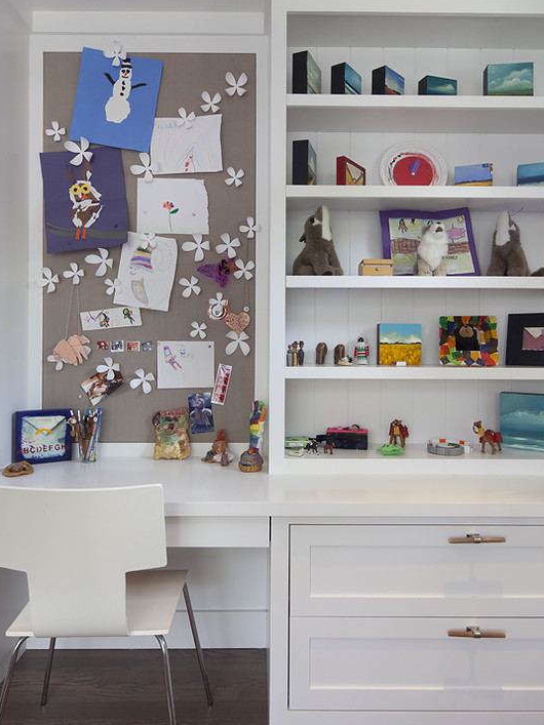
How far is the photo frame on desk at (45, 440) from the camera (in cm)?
237.5
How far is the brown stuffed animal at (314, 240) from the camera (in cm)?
228.3
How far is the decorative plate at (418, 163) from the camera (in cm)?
238.7
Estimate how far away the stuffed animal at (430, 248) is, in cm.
232.0
